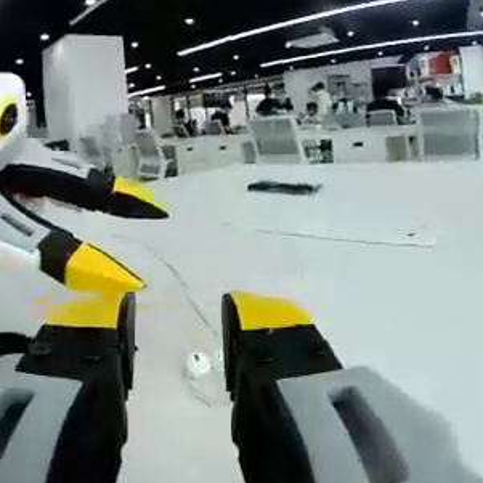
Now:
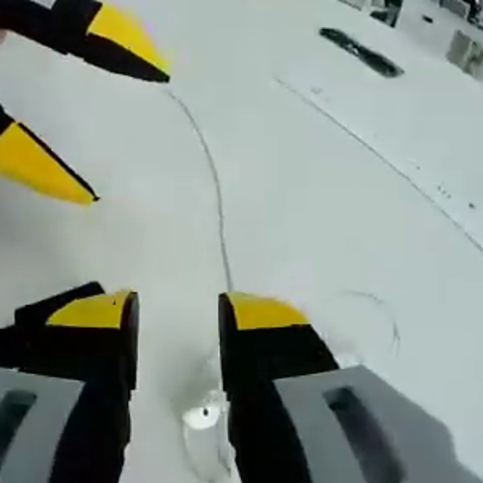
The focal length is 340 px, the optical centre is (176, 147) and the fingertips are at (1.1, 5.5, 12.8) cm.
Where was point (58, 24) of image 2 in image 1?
[91, 188]
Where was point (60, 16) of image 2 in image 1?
[92, 183]
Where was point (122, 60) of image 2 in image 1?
[137, 207]
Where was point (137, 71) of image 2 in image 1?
[146, 213]
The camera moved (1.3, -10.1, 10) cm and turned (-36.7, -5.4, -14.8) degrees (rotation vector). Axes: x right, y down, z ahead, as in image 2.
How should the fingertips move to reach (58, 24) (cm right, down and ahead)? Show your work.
In image 1: (91, 188)
Lens distortion: too large to triangulate
Depth ≈ 14.6 cm
Right of the camera ≈ -5.6 cm
Down from the camera ≈ -5.8 cm
Offset = (right, down, depth) - fingertips = (-5.6, -5.8, 14.6) - (1.1, 5.5, 12.8) = (-6.7, -11.3, 1.8) cm
Between the fingers? no
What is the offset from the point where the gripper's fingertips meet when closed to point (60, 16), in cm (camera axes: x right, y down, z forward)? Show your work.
In image 1: (92, 183)
Lens distortion: too large to triangulate
Depth ≈ 14.6 cm
Right of the camera ≈ -5.5 cm
Down from the camera ≈ -6.2 cm
Offset = (right, down, depth) - fingertips = (-5.5, -6.2, 14.6) - (1.1, 5.5, 12.8) = (-6.6, -11.7, 1.8) cm
Between the fingers? no
